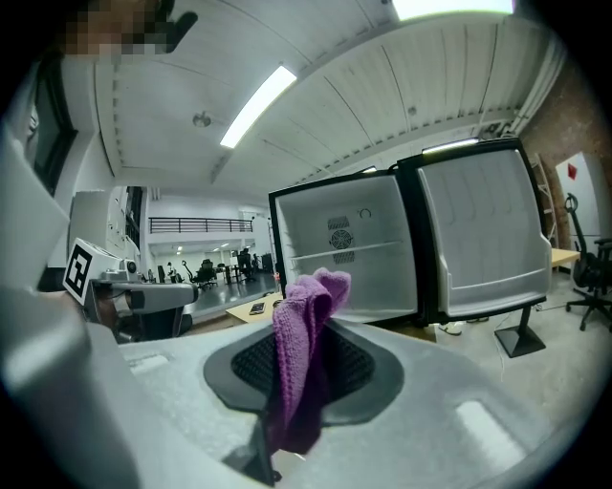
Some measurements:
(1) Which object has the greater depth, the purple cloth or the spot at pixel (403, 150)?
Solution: The spot at pixel (403, 150), by depth.
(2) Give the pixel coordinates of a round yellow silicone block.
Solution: I can't see the round yellow silicone block here.
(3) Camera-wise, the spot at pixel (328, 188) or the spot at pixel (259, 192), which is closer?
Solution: Going with the spot at pixel (328, 188).
